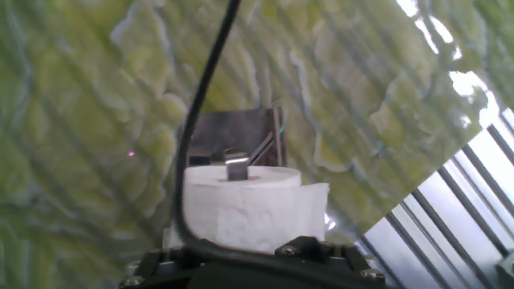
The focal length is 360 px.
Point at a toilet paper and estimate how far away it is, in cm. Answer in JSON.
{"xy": [250, 213], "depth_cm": 25.4}
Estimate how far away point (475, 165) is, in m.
0.42
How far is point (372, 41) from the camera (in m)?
0.40
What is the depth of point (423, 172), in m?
0.40
